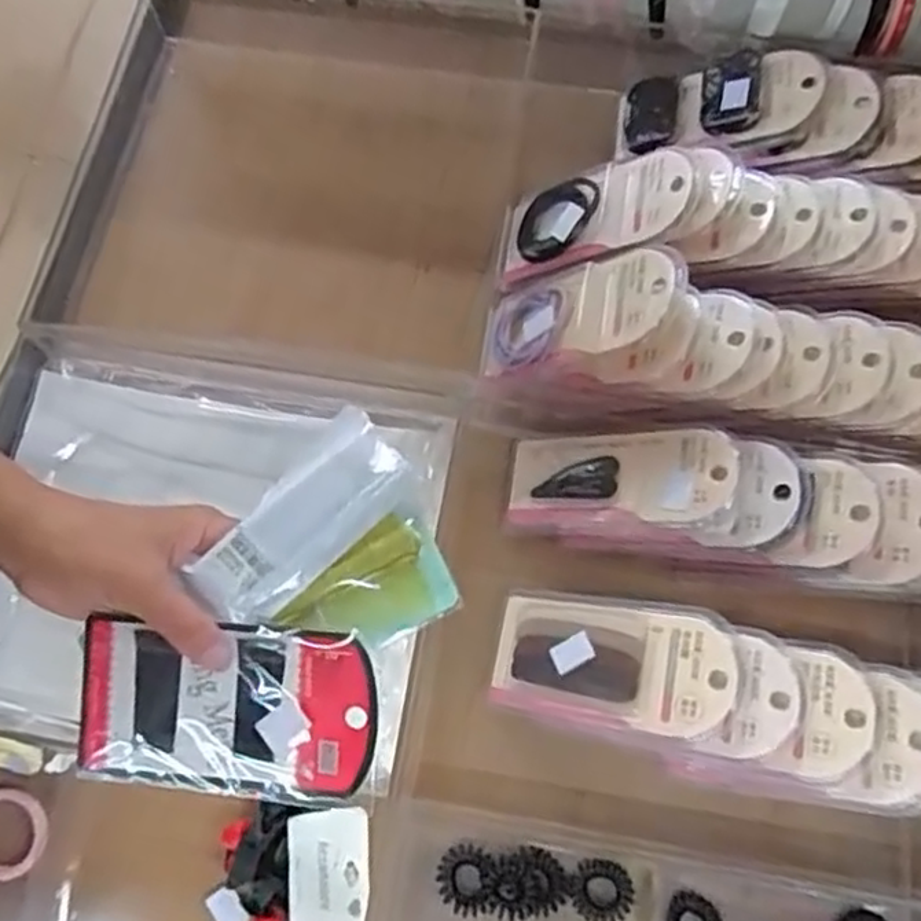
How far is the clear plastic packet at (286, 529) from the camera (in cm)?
39.2
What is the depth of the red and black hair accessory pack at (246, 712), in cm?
38.7
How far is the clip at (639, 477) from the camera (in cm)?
50.9
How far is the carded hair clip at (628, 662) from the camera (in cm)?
47.3
